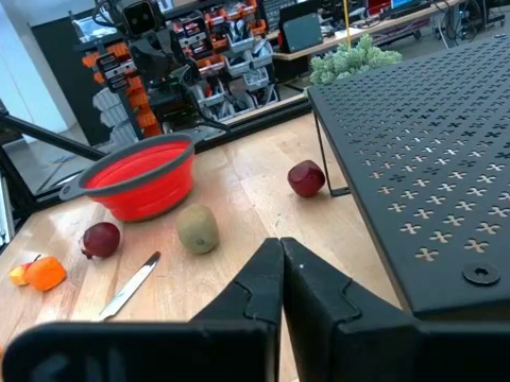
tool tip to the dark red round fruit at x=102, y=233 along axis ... 31.0 cm.
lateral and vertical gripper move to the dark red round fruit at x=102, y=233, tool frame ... 20.0 cm left, 15.4 cm down.
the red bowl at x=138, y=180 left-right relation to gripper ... Left.
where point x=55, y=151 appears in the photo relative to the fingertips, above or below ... Above.
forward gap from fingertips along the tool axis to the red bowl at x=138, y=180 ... 34.3 cm.
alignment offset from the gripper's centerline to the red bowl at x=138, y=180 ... 15.5 cm left, 9.1 cm down.
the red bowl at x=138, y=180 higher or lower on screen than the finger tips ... Higher.
